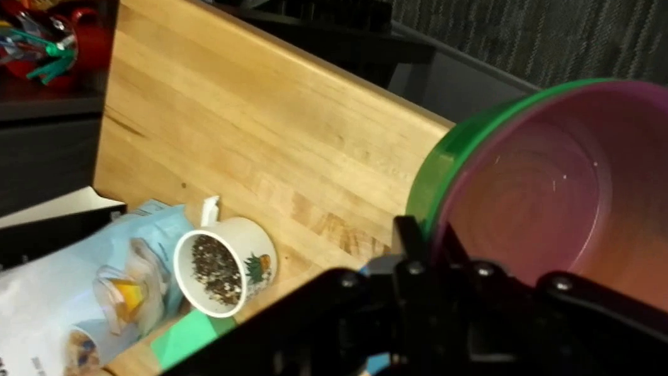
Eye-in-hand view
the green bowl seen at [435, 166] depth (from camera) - 0.16 metres
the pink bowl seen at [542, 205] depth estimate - 0.21 metres
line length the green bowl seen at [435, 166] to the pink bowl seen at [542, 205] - 0.08 metres
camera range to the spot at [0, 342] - 0.32 metres
